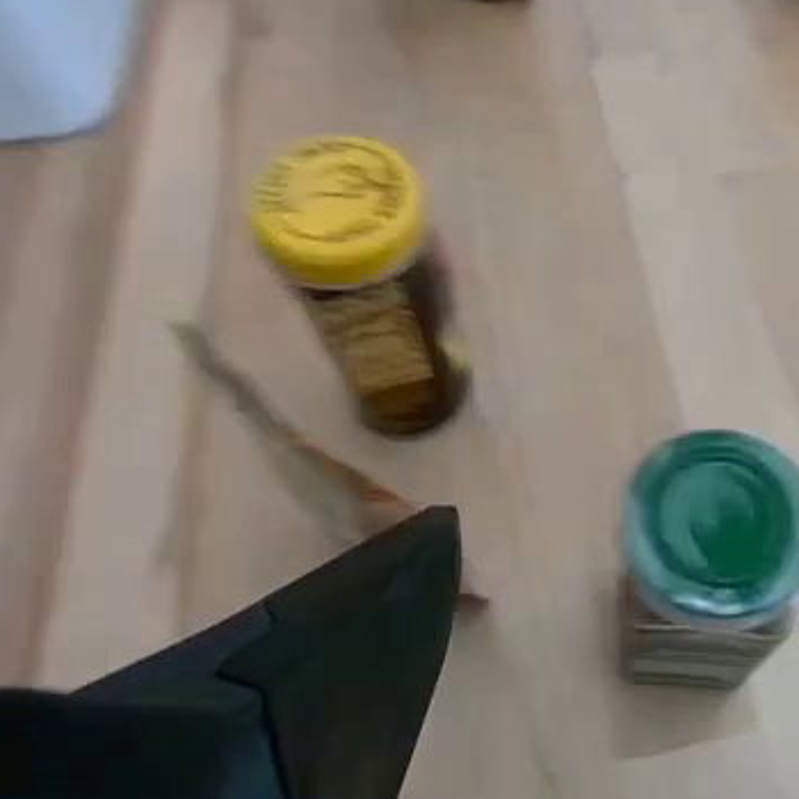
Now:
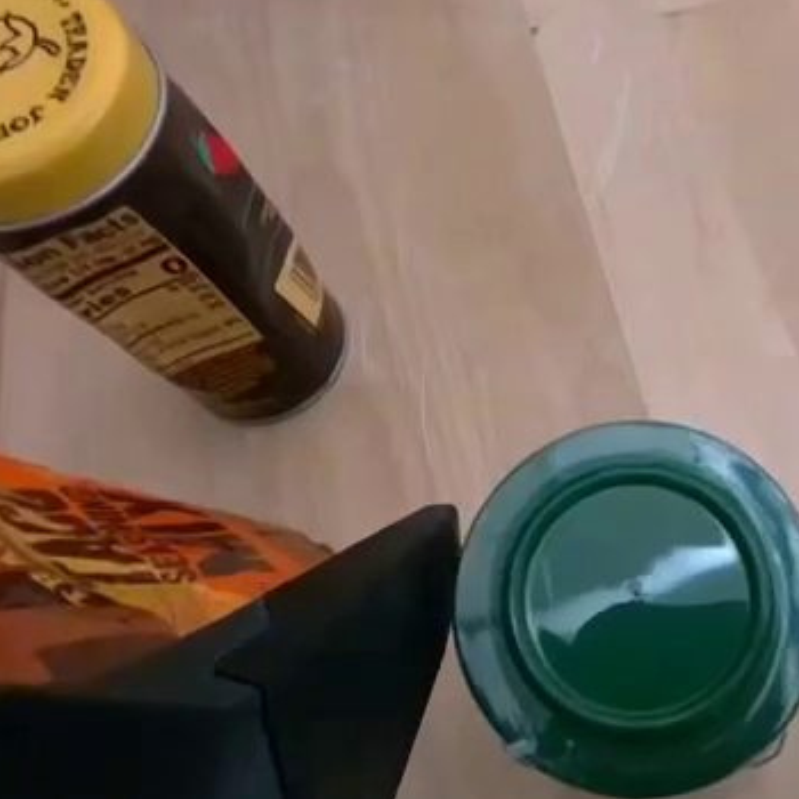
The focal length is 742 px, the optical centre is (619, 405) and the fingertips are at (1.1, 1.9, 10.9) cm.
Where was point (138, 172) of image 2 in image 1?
[409, 262]
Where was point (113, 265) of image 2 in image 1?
[369, 316]
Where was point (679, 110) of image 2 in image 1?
[729, 245]
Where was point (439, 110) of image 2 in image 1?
[549, 229]
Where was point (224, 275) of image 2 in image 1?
[426, 331]
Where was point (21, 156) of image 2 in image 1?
[358, 248]
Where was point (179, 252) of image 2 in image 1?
[412, 313]
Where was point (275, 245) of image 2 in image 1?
[452, 315]
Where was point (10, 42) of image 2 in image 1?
[353, 180]
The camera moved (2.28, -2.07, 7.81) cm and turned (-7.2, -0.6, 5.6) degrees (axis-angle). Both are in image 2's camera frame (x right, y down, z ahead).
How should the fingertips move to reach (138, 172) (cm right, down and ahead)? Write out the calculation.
Match in image 1: (409, 262)
Lens distortion: small
With the camera's turn undone = (409, 262) rotated by (7.2, 0.6, -5.6) degrees = (393, 185)
Shift in x = 393 - 138 = 255 px
Pixels from centre = 393 - 619 = -226 px
Depth = (focal length · move right - pixels from centre · move ahead) / shift = (742 · 2.28 - (-226) · 7.81) / 255 = (1691.76 - (-1765.06)) / 255 = 3456.82 / 255 = 13.6 cm
Right of the camera ≈ -9.0 cm
Down from the camera ≈ -4.3 cm
Offset = (right, down, depth) - fingertips = (-9.0, -4.3, 13.6) - (1.1, 1.9, 10.9) = (-10.1, -6.2, 2.7) cm
Would the fingertips close on that exact spot? no
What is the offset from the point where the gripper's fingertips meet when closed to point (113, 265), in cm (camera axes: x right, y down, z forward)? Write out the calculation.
Match in image 1: (369, 316)
Lens distortion: small
With the camera's turn undone = (369, 316) rotated by (7.2, 0.6, -5.6) degrees = (360, 245)
Shift in x = 360 - 113 = 247 px
Pixels from centre = 360 - 619 = -259 px
Depth = (focal length · move right - pixels from centre · move ahead) / shift = (742 · 2.28 - (-259) · 7.81) / 247 = (1691.76 - (-2022.79)) / 247 = 3714.55 / 247 = 15.0 cm
Right of the camera ≈ -10.4 cm
Down from the camera ≈ -2.9 cm
Offset = (right, down, depth) - fingertips = (-10.4, -2.9, 15.0) - (1.1, 1.9, 10.9) = (-11.5, -4.8, 4.1) cm
Would the fingertips close on that exact spot? no
